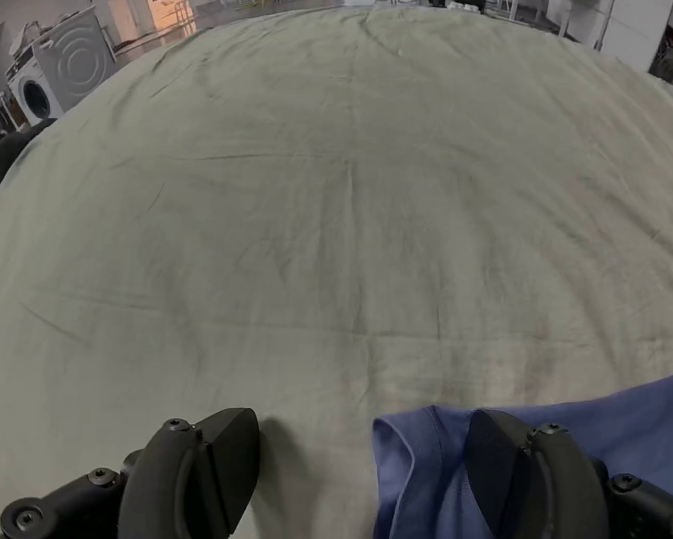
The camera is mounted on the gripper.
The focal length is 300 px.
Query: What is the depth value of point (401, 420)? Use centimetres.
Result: 9.8 cm.
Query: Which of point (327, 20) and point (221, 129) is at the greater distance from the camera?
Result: Point (327, 20).
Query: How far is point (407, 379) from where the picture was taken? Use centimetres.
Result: 10.7 cm.
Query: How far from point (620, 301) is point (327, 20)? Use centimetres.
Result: 61.2 cm.
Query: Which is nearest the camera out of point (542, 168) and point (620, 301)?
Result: Point (620, 301).
